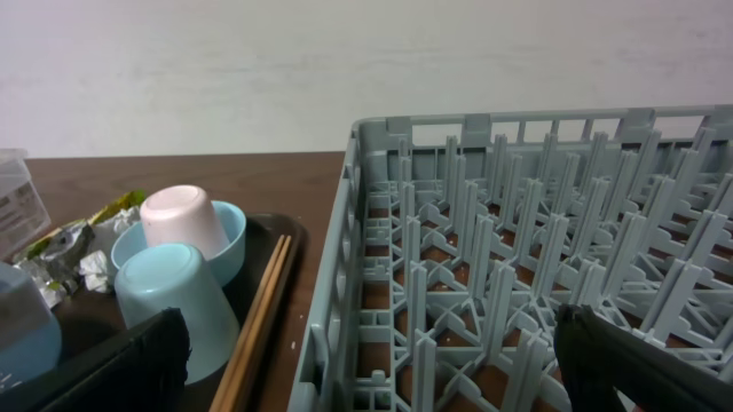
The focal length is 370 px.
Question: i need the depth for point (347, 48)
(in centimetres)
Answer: About 52.7 cm.

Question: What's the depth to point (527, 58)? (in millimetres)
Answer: About 511 mm.

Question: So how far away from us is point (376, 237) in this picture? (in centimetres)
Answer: About 40.5 cm.

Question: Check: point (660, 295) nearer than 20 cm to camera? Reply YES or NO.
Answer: NO.

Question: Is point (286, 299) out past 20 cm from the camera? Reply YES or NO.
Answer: YES.

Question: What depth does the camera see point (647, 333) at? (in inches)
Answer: About 10.8 in.

